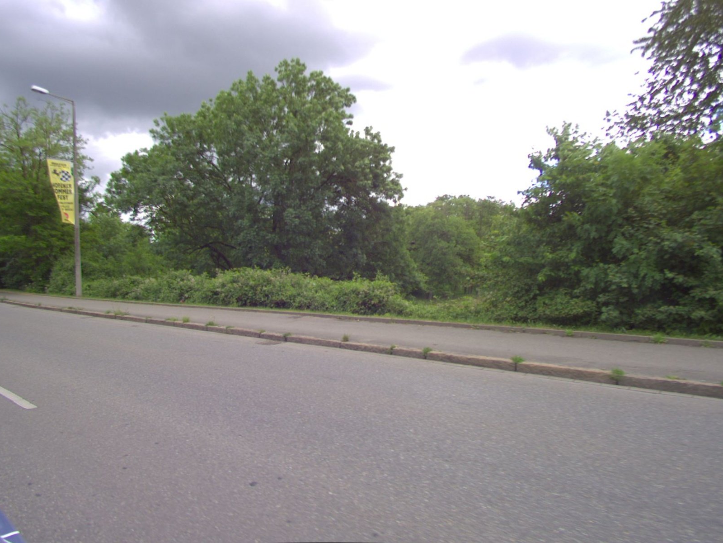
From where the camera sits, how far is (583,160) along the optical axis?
9679 millimetres

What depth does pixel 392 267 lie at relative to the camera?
110ft

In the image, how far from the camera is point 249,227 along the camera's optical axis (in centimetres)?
2600

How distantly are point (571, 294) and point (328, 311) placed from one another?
6505 mm

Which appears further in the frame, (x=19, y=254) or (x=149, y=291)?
(x=19, y=254)

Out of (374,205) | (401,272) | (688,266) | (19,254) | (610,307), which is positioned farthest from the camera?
(19,254)

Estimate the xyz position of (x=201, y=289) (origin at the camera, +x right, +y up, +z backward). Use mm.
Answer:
(-6623, -711, -18197)

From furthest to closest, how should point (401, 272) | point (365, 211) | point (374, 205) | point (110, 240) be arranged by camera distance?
1. point (110, 240)
2. point (401, 272)
3. point (365, 211)
4. point (374, 205)

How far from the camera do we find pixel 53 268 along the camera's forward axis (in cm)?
3377

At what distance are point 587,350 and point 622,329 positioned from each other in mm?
1856

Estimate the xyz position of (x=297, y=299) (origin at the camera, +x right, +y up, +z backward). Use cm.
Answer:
(-213, -89, -1469)

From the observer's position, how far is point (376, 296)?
13301 millimetres

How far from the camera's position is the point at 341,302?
13.9 metres

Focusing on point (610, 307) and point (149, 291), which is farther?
point (149, 291)

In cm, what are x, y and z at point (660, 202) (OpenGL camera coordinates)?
(546, 124, -866)

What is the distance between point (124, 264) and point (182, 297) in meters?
33.7

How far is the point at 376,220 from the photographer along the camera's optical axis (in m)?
30.3

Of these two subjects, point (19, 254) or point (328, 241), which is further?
point (19, 254)

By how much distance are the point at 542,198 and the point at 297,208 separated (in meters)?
17.3

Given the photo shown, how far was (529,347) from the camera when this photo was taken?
7258 mm

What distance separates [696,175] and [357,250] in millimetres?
25672

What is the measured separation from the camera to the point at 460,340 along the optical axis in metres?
8.02

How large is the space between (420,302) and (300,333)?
4880 mm
